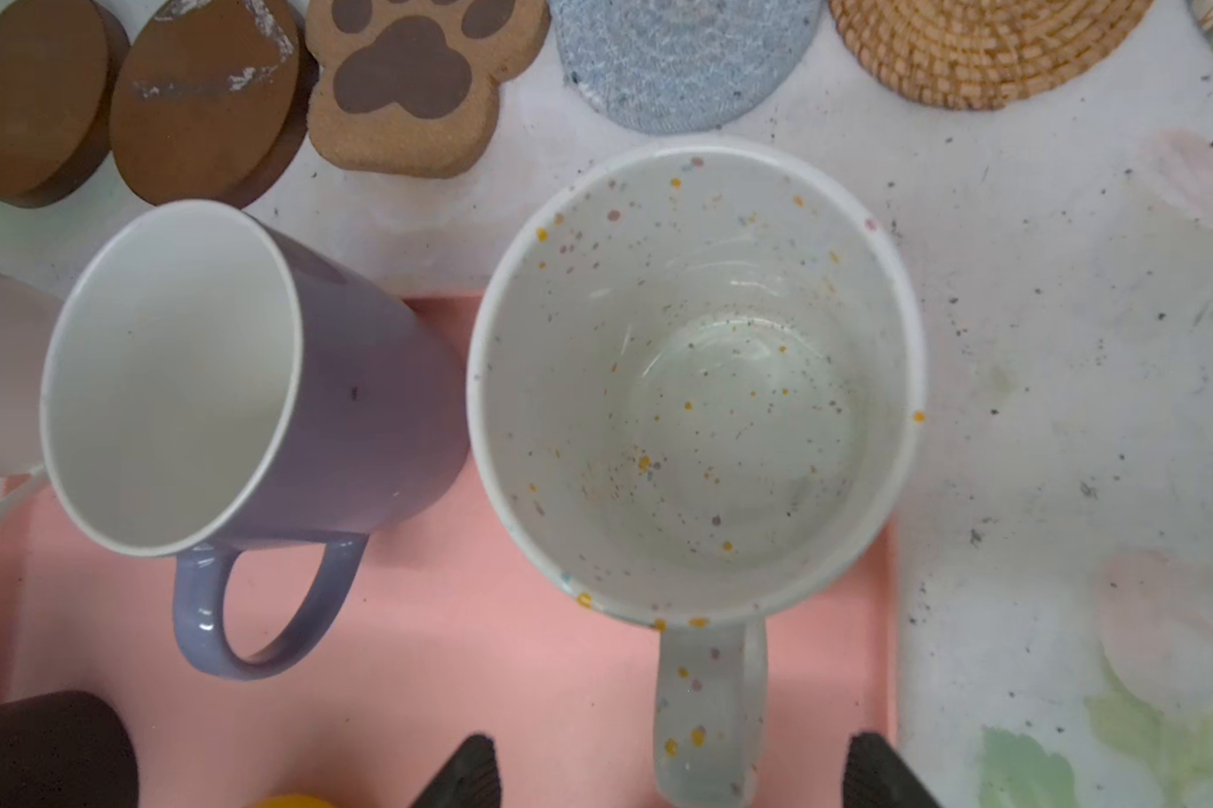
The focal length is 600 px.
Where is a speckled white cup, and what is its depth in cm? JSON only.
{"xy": [697, 356], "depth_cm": 20.2}
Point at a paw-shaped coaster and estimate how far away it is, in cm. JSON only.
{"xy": [431, 19], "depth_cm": 25.0}
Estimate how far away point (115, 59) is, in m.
0.293
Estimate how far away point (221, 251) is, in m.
0.170
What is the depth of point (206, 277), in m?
0.177
